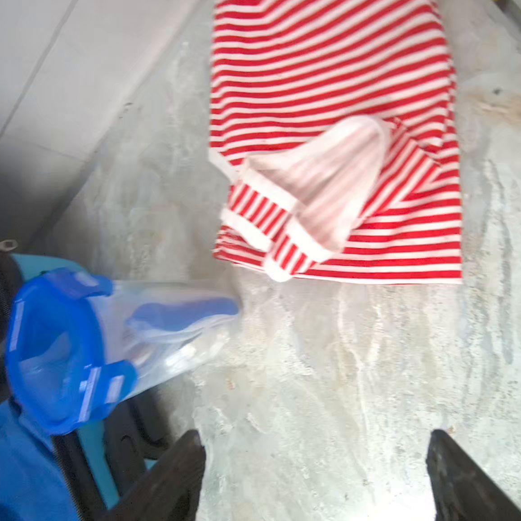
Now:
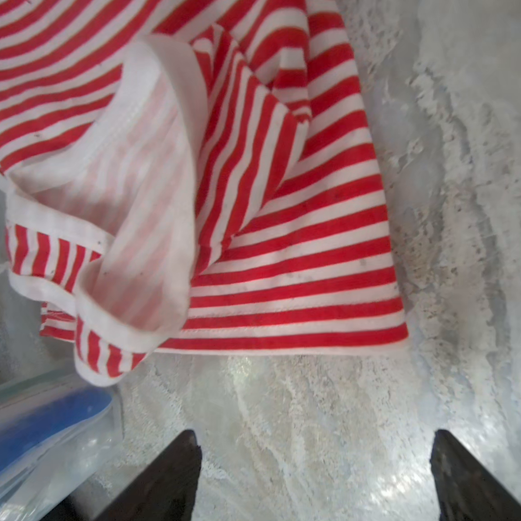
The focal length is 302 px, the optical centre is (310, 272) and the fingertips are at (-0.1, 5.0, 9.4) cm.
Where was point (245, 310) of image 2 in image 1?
[366, 258]
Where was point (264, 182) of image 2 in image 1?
[408, 190]
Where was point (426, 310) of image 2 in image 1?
[470, 271]
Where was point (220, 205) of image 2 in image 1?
[377, 197]
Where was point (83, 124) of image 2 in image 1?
[294, 142]
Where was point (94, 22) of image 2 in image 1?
[319, 95]
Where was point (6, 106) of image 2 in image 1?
[248, 122]
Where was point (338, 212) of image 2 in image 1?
[438, 212]
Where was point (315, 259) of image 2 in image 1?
[418, 233]
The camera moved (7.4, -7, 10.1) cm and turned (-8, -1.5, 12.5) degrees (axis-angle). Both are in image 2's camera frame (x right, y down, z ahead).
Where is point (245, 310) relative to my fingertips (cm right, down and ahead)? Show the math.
In image 1: (366, 258)
Lens distortion: small
Corrected for the turn = (366, 258) rotated by (8, 1.5, -12.5) degrees = (366, 202)
Disparity in x = 366 - 245 = 121 px
Pixels from centre = 366 - 310 = 56 px
Depth = (focal length * move right - pixels from centre * move ahead) / disparity = (302 * 7.4 - 56 * 10.1) / 121 = (2234.8 - 565.6) / 121 = 1669.2 / 121 = 13.8 cm
Right of the camera = (x - centre x) * depth / focal length = (245 - 310) * 13.8 / 302 = -3.0 cm
Down from the camera = (y - centre y) * depth / focal length = (310 - 272) * 13.8 / 302 = 1.7 cm
From the fingertips = (right, down, depth) - fingertips = (-3.0, 1.7, 13.8) - (-0.1, 5.0, 9.4) = (-2.9, -3.3, 4.4) cm
Is that point where the fingertips would close? no
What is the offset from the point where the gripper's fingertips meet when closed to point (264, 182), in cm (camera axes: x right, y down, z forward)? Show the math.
In image 1: (408, 190)
Lens distortion: small
Corrected for the turn = (408, 190) rotated by (8, 1.5, -12.5) degrees = (396, 120)
Disparity in x = 396 - 264 = 132 px
Pixels from centre = 396 - 310 = 86 px
Depth = (focal length * move right - pixels from centre * move ahead) / disparity = (302 * 7.4 - 86 * 10.1) / 132 = (2234.8 - 868.6) / 132 = 1366.2 / 132 = 10.3 cm
Right of the camera: about -1.6 cm
Down from the camera: about -2.9 cm
From the fingertips = (right, down, depth) - fingertips = (-1.6, -2.9, 10.3) - (-0.1, 5.0, 9.4) = (-1.5, -7.9, 0.9) cm
Is that point where the fingertips would close? no
